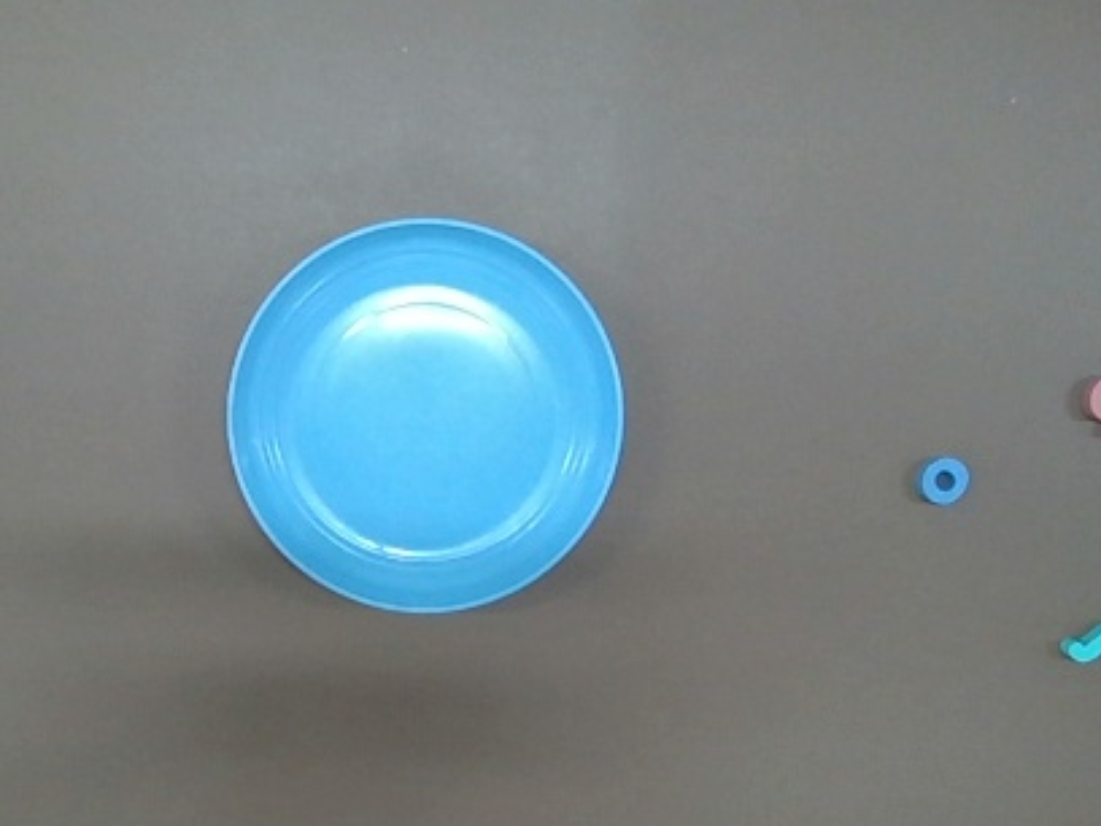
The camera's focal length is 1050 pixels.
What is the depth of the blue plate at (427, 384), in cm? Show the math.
True span ≈ 19.7 cm
Opposite edges: (426, 219), (426, 611)
Apparent span = 611 - 219 = 392 px
Distance from the camera = focal length · true span / apparent span = 1050 · 19.7 / 392 = 52.8 cm
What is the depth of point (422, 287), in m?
0.533
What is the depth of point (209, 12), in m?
0.517
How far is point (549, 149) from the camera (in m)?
0.530
